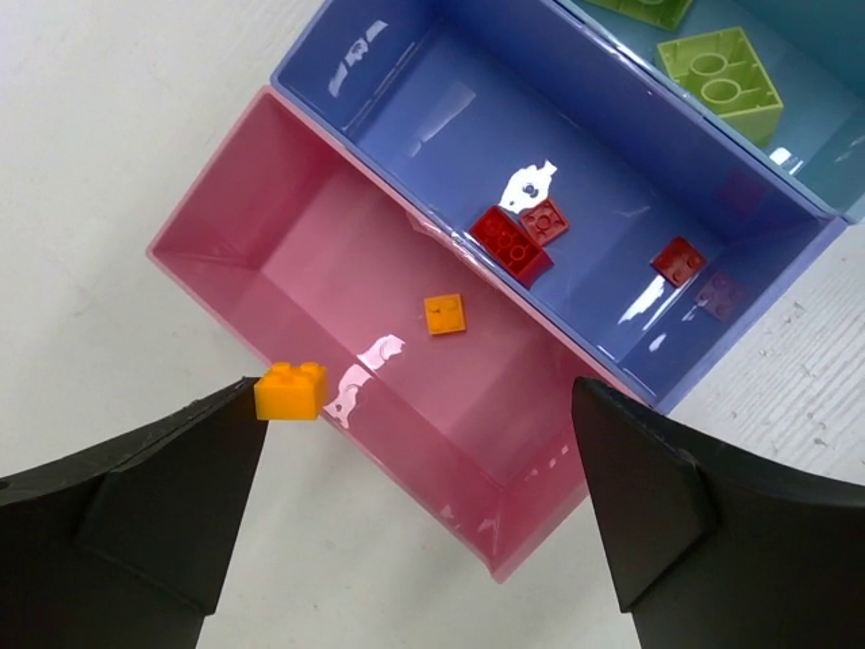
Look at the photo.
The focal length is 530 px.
Prompt: how much distance between gripper fingers and the pink bin @ (311, 260)
(A) 0.213 meters
(B) 0.070 meters
(C) 0.122 meters
(D) 0.040 meters
Response: (C) 0.122 meters

Prompt: Determine whether the blue bin @ (479, 104) is positioned to the right of the gripper in the frame.
(A) Yes
(B) No
Response: (A) Yes

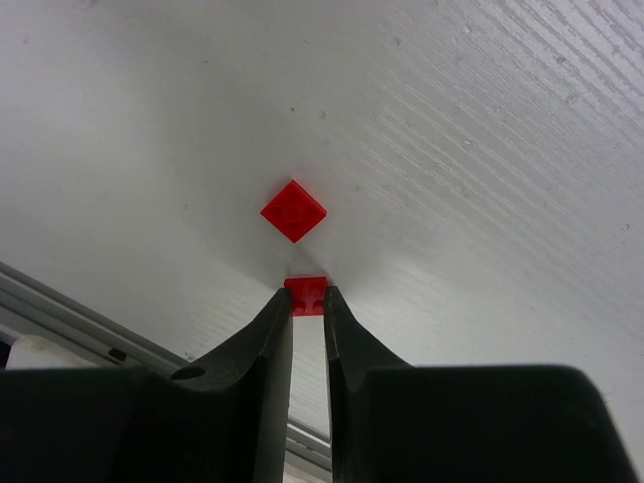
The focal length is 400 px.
Prompt: how much distance between gripper fingers and the small red lego @ (294, 211)
(A) 0.034 meters
(B) 0.022 meters
Response: (A) 0.034 meters

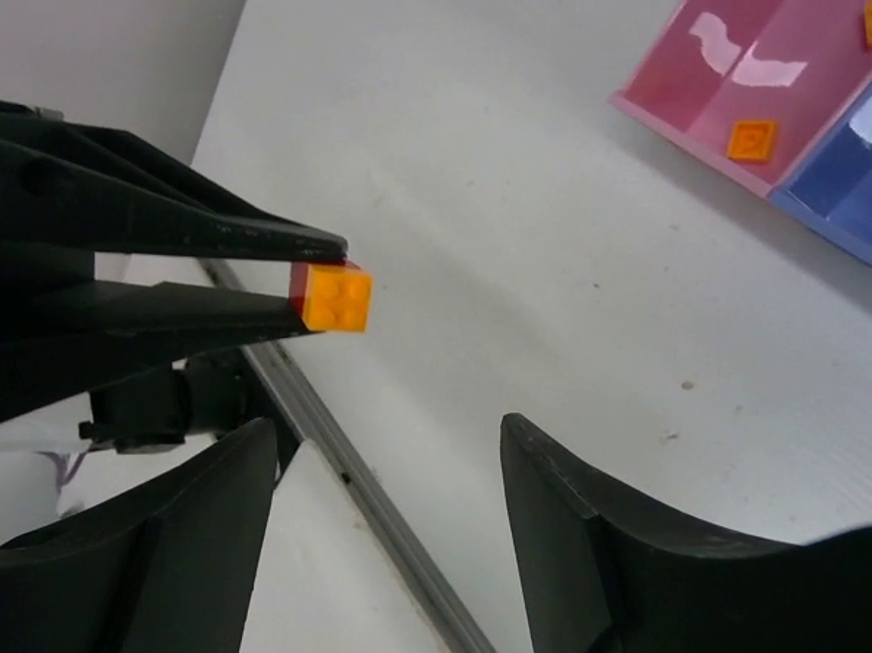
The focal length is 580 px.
Prompt: how much distance between gripper fingers and the pink bin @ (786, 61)
(A) 0.146 meters
(B) 0.244 meters
Response: (B) 0.244 meters

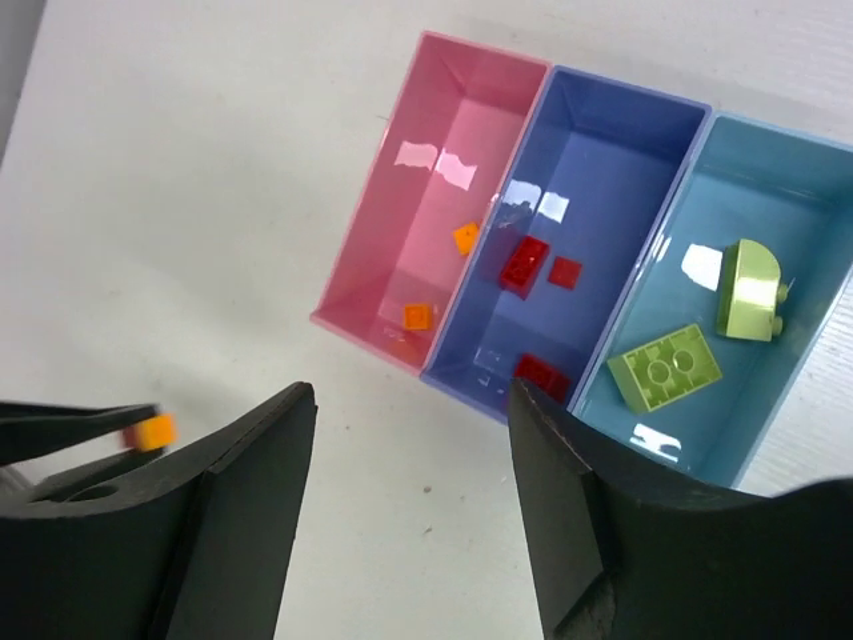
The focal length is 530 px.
Prompt: how much distance between gripper fingers and the blue bin @ (600, 166)
(A) 0.115 meters
(B) 0.413 meters
(C) 0.061 meters
(D) 0.218 meters
Response: (D) 0.218 meters

